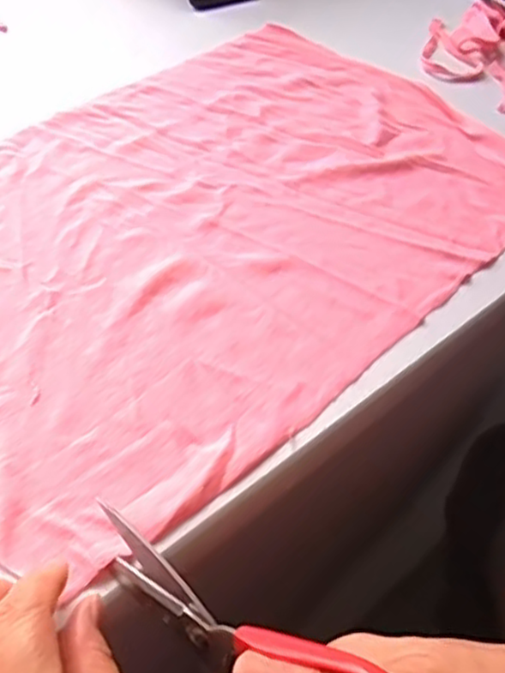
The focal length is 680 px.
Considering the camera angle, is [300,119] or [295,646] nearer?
[295,646]

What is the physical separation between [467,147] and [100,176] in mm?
269

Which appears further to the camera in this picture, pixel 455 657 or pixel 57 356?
pixel 57 356

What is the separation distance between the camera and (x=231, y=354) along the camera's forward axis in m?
0.362

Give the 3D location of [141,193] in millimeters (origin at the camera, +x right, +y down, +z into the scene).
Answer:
(-72, -94, 442)

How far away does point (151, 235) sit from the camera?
41.7cm

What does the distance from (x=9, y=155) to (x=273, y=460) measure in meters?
0.285

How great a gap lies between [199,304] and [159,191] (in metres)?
0.104

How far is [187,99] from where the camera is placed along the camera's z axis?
51.9 centimetres

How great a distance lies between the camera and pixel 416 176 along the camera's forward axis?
0.476m

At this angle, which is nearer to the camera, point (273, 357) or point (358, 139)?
point (273, 357)

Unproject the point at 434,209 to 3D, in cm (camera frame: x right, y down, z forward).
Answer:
(12.2, -8.6, 45.5)

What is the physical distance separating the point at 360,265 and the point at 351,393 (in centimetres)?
9.6

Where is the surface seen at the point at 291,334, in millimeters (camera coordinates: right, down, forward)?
(21, -1, 373)

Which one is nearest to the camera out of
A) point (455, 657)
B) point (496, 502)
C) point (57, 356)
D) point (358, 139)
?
point (455, 657)

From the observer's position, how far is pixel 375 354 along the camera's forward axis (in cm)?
37.0

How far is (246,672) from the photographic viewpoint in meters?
0.222

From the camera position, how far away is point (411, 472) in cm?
75.2

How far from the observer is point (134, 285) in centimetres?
38.6

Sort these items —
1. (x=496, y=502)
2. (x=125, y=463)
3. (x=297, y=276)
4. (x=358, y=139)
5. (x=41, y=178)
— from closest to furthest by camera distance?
(x=125, y=463), (x=297, y=276), (x=41, y=178), (x=358, y=139), (x=496, y=502)

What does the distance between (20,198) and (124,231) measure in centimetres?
7.4

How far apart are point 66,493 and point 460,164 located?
1.161 feet

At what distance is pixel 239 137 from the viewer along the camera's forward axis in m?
0.487
